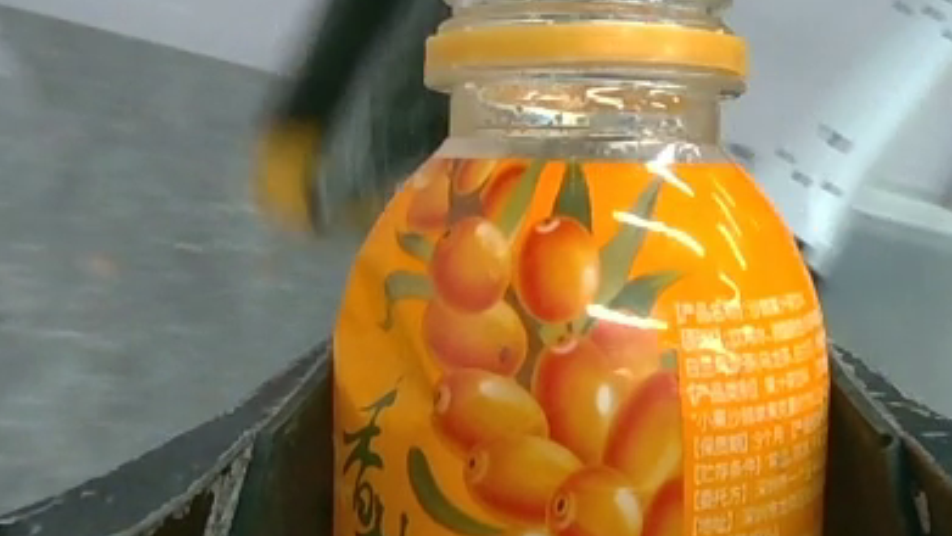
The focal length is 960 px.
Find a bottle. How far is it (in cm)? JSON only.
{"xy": [583, 364], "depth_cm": 9.6}
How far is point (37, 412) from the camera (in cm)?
54.1
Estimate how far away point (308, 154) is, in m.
0.26
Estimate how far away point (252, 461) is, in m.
0.09
